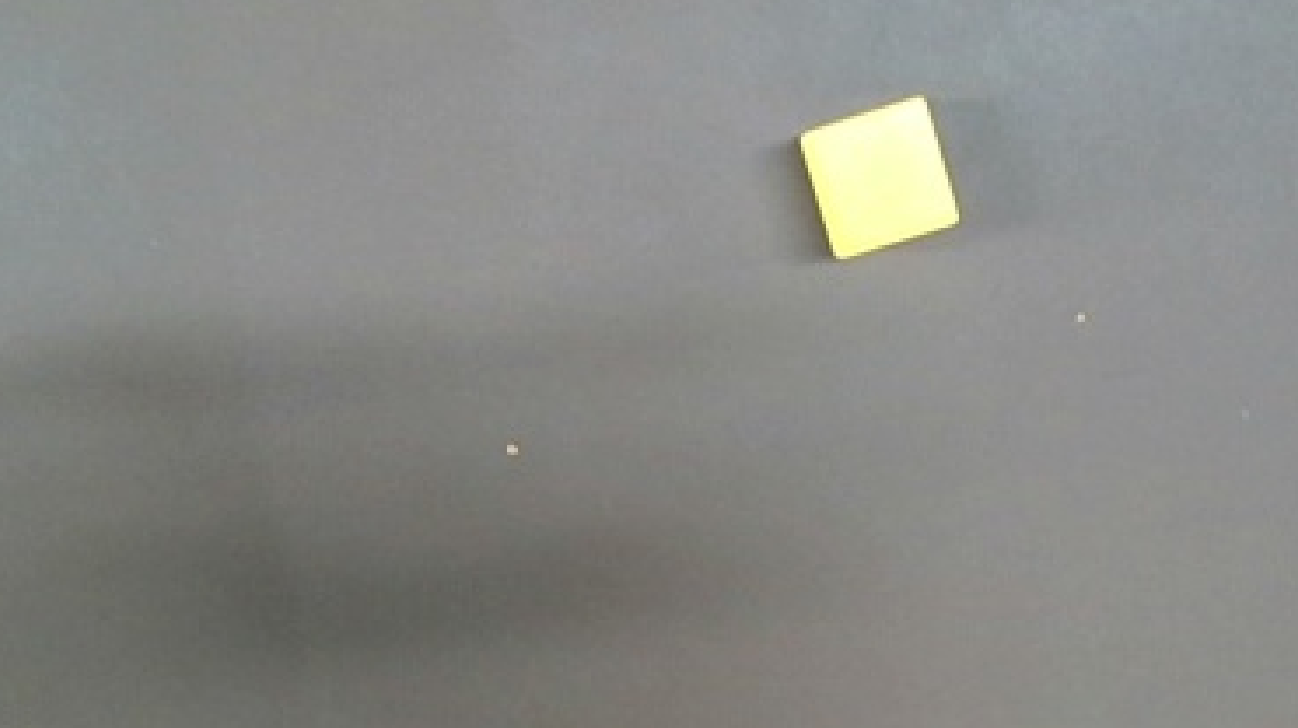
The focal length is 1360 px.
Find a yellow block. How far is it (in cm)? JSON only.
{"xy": [872, 162], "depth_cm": 50.1}
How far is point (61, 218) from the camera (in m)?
0.563
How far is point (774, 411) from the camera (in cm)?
57.3
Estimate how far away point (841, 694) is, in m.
0.599
